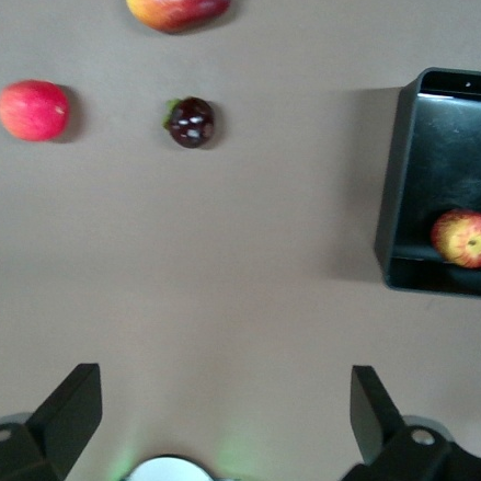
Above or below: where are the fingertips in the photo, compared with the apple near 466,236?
below
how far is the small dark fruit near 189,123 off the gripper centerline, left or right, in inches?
2.6 left
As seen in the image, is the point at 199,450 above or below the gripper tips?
below
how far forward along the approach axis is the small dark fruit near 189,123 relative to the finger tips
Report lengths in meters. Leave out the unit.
0.354
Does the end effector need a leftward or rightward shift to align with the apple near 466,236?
right
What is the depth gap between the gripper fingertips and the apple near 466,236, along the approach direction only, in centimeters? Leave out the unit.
33.8
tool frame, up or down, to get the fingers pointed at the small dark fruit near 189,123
up
